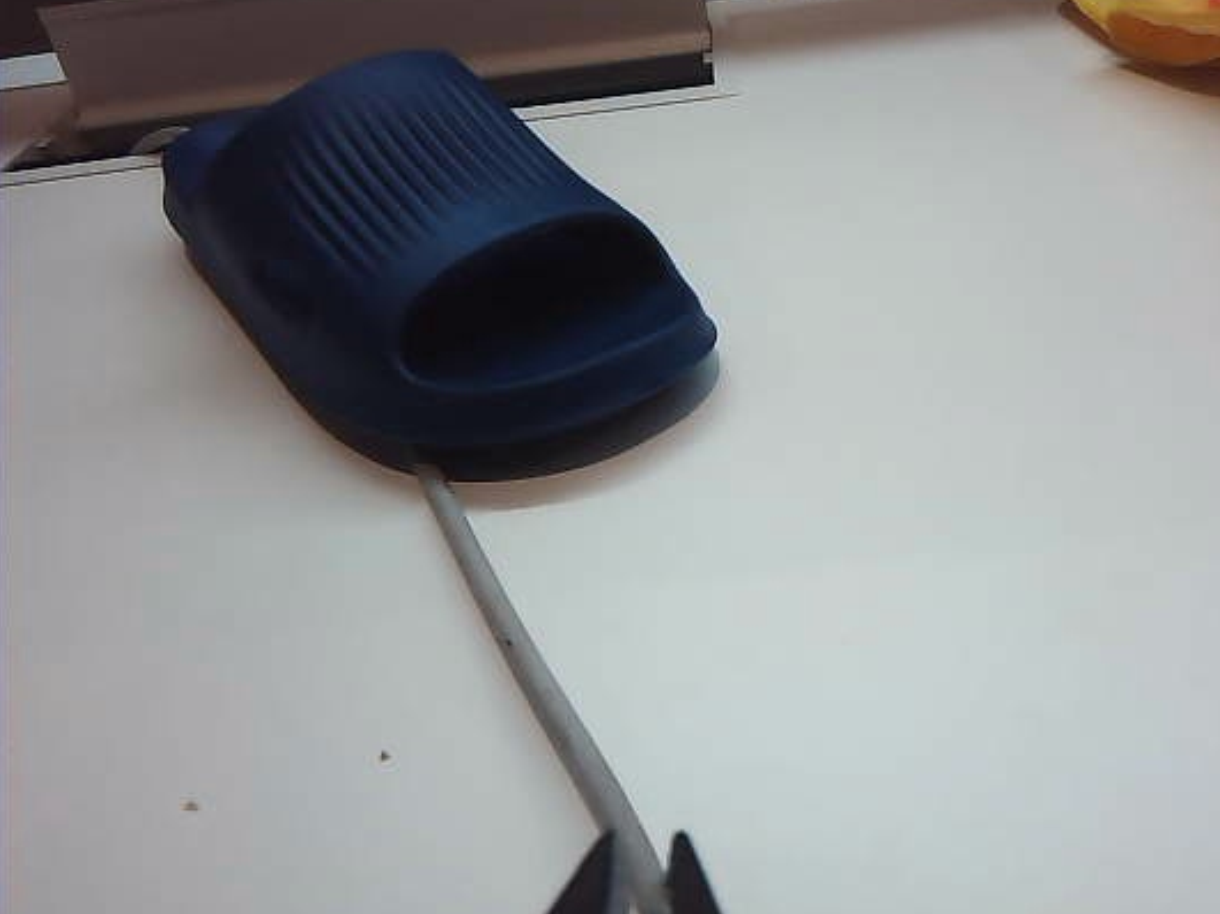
which nearer the upright slipper or the low grey rail: upright slipper
the upright slipper breadth (cm): 15
the low grey rail at (387, 5) to the upright slipper at (444, 246) straight line (cm): 35
